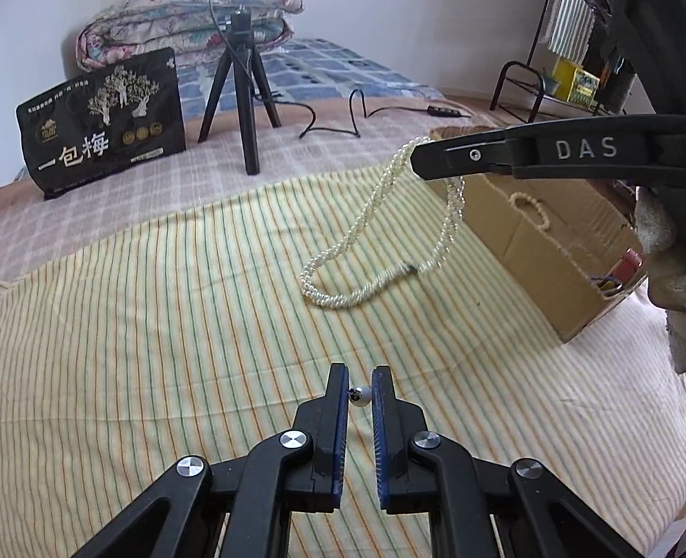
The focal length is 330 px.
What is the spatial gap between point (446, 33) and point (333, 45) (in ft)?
2.801

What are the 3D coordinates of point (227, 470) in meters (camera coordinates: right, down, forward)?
(-0.028, 0.045, 0.067)

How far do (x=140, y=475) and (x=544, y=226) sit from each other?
1.443 ft

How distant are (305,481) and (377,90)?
0.774 m

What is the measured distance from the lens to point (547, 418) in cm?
19.2

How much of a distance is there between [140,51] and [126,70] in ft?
2.295

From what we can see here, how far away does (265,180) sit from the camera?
1.144 feet

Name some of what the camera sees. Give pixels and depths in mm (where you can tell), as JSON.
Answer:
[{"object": "twisted pearl necklace", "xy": [384, 236]}, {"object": "striped yellow cloth", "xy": [141, 355], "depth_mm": 199}, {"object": "dark metal cap", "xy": [360, 395]}]

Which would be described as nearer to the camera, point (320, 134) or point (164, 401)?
point (164, 401)

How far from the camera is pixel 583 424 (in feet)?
0.613

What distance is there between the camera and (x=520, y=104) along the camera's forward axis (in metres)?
1.922

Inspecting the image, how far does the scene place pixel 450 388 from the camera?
20.6 centimetres

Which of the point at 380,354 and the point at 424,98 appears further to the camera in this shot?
the point at 424,98

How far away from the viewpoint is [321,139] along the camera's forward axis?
42.7 centimetres

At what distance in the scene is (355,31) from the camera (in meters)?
1.355

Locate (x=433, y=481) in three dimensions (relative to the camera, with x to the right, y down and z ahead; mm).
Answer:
(20, 45, 63)

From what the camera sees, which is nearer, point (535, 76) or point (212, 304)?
point (212, 304)

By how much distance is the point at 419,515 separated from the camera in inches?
5.97
